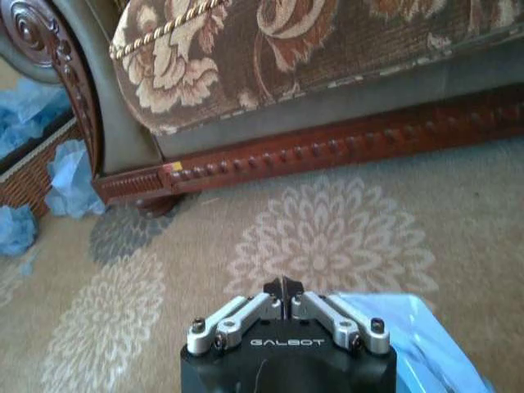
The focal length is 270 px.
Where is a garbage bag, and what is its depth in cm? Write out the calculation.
Location: (71, 196)
Edge pixels: (57, 147), (79, 217)
Span in the image = sqrt((79 - 57)^2 + (217 - 147)^2) = 73 px
True span: about 27.2 cm
Depth = focal length * true span / span in the image = 270 * 27.2 / 73 = 100.6 cm
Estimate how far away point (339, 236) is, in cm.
61.9
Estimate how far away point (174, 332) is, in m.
0.604
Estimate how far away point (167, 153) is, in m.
0.718
